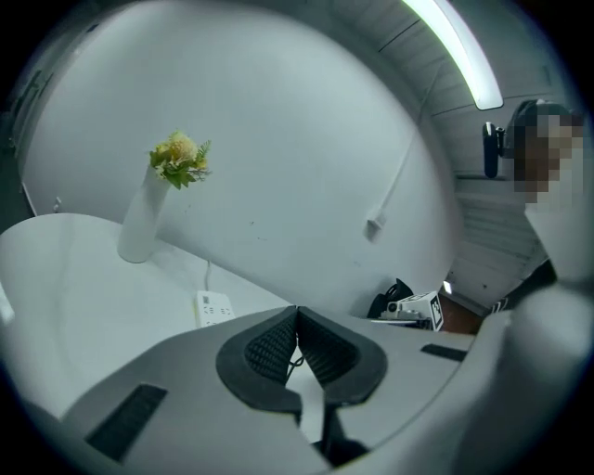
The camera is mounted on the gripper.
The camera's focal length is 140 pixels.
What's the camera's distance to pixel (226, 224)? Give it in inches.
~19.9 inches

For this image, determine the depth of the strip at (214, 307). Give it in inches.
~11.3 inches

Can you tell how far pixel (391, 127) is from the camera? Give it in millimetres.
~642 millimetres

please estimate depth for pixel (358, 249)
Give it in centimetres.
~73.6 centimetres

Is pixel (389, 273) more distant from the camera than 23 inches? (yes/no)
yes

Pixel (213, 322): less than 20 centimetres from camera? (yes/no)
no

